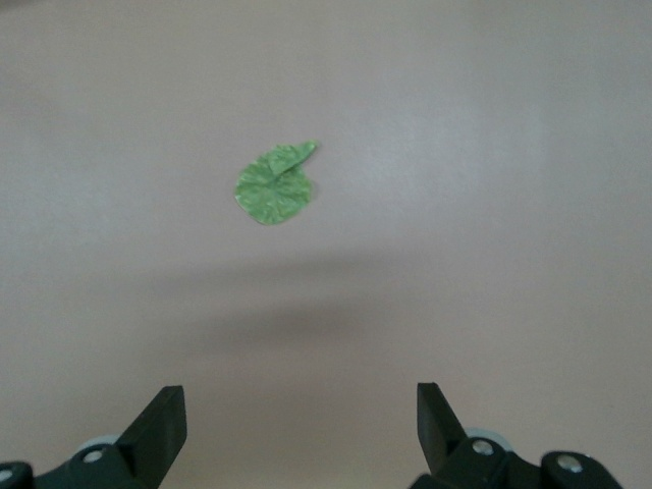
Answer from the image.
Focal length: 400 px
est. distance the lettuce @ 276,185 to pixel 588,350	537 mm.
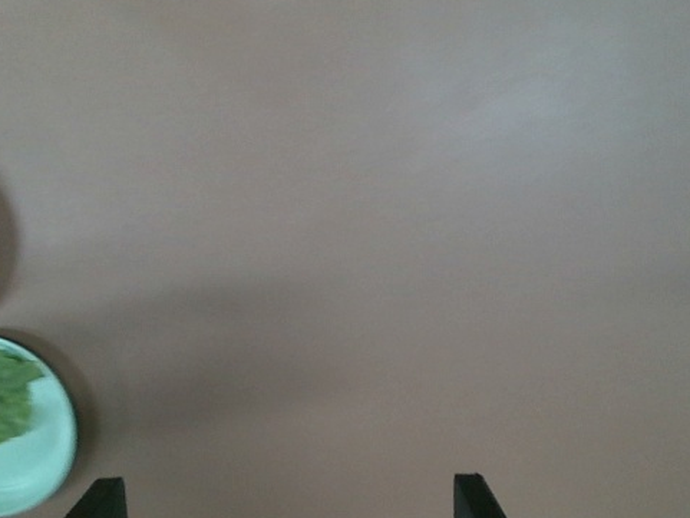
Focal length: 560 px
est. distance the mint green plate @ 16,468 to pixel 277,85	476 mm.
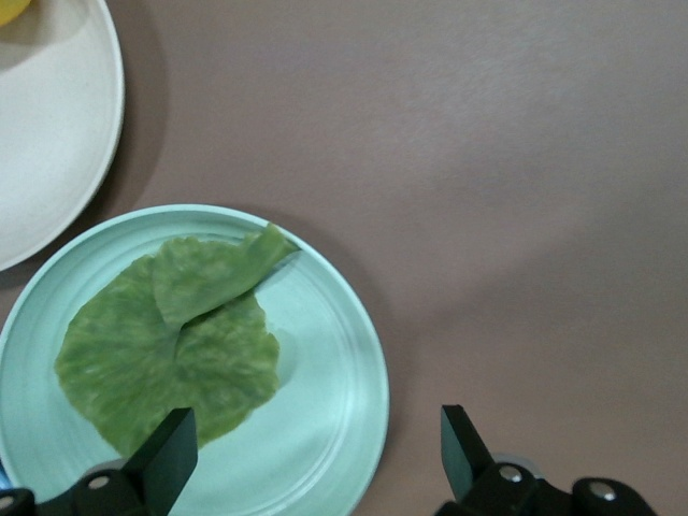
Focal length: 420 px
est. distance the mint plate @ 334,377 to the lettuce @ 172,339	85 mm.
